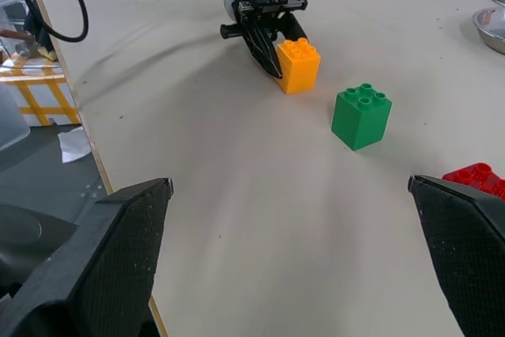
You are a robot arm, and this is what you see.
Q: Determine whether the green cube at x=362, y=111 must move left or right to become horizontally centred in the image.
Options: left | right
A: left
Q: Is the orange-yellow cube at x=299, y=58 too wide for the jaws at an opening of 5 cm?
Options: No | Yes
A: No
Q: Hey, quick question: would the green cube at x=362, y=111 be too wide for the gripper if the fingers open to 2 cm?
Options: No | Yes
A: Yes
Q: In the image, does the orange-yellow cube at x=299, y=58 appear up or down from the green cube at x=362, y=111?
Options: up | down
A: up
